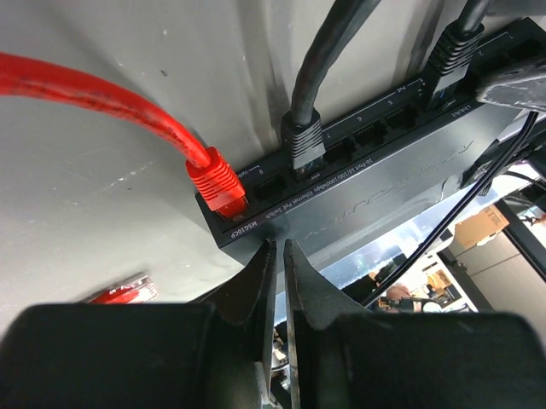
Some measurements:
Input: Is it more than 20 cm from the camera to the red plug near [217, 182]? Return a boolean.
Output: False
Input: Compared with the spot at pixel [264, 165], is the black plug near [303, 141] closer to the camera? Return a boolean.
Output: True
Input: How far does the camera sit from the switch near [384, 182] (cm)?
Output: Its depth is about 15.0 cm.
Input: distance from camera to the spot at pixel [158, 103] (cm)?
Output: 8.4 cm.
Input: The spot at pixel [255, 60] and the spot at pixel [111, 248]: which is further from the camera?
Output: Probably the spot at pixel [111, 248].
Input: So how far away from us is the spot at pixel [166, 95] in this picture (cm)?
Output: 8.3 cm.
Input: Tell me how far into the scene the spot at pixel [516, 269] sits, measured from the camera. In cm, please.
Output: Roughly 401.0 cm.
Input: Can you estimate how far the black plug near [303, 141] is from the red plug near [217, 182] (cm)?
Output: That's roughly 2.9 cm.
